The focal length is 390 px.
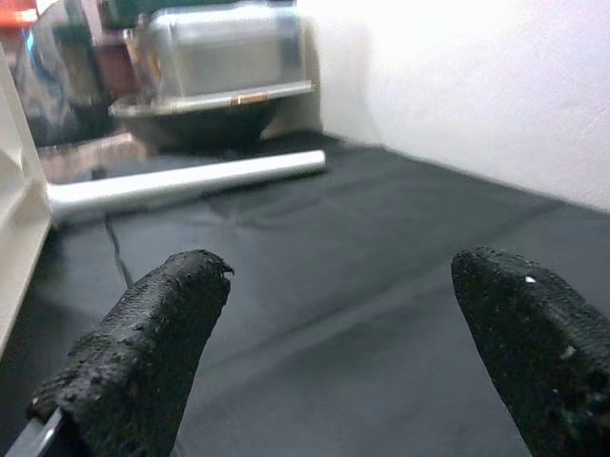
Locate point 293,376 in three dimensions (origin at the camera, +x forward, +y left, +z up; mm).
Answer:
(249, 5, -94)

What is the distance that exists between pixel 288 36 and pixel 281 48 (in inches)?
1.00

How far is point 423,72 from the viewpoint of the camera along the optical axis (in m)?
0.60

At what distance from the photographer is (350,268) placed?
1.195 feet

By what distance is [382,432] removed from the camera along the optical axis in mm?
207

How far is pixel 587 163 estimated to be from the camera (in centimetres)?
43.5

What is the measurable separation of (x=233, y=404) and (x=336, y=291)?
13.1 cm

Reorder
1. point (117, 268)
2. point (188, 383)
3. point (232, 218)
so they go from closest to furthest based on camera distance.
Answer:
point (188, 383) < point (117, 268) < point (232, 218)

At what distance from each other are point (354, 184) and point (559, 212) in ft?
0.86

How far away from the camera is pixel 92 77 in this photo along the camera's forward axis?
3.329 ft

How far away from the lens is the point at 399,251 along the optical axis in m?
0.39

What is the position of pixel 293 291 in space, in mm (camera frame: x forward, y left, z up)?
(337, 8, -54)

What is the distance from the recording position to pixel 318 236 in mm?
432

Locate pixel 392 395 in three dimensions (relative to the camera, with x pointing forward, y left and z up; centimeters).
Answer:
(22.9, -5.3, -9.8)

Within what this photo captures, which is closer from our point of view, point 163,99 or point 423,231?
point 423,231

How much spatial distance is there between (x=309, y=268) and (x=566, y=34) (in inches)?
14.95

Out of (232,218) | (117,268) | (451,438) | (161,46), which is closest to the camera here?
(451,438)

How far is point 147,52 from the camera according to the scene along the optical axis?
2.692ft

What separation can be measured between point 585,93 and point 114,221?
1.900 feet

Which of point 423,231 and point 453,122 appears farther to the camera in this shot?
point 453,122

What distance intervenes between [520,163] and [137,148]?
91.6cm

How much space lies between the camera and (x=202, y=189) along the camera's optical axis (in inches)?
22.32

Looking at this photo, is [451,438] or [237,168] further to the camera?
[237,168]
